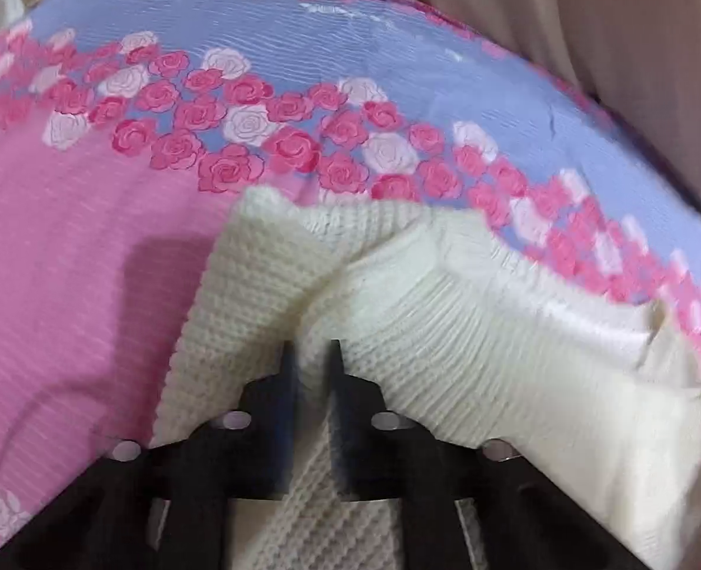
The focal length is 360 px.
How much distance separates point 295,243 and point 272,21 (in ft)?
0.792

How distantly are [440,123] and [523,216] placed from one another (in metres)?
0.088

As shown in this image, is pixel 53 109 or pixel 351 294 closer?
pixel 351 294

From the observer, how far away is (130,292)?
141 mm

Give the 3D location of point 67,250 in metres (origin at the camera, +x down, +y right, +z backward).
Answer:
(-0.015, -0.139, -0.138)

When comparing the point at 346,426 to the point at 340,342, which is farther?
the point at 340,342

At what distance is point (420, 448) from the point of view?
0.244ft

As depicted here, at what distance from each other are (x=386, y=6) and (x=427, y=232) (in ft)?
1.109

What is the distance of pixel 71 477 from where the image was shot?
10.2 cm

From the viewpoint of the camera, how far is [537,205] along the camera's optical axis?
0.760ft

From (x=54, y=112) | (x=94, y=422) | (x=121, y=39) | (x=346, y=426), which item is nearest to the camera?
(x=346, y=426)

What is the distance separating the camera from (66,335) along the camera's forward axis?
12.5 cm

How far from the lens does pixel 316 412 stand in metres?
0.108

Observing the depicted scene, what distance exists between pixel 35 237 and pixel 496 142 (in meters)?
0.310

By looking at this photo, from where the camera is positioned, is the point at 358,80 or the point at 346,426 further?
the point at 358,80

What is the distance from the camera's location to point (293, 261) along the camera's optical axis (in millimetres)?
130

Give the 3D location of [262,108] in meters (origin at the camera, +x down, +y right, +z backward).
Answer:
(-0.110, -0.053, -0.202)

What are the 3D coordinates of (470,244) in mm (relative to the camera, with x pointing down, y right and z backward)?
(-20, 62, -178)

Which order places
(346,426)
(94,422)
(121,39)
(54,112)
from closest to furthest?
(346,426), (94,422), (54,112), (121,39)

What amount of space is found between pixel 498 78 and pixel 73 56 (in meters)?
0.392

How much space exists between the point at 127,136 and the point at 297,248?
139mm

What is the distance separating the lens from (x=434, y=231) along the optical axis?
0.166m

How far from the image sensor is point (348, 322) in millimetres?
126
